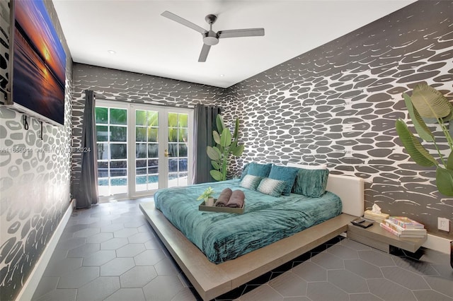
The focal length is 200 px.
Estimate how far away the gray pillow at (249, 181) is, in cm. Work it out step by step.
Opposite edges: (240, 180), (258, 184)
True size ≈ 30.8 cm
Size in pixels = √((258 - 240)² + (184 - 180)²) = 18 px
Depth = focal length × true size / size in pixels = 200 × 30.8 / 18 = 342.2 cm
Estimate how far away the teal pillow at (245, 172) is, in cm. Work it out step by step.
Opposite edges: (246, 164), (241, 179)
True size ≈ 30.9 cm
Size in pixels = √((246 - 241)² + (179 - 164)²) = 16 px
Depth = focal length × true size / size in pixels = 200 × 30.9 / 16 = 386.2 cm
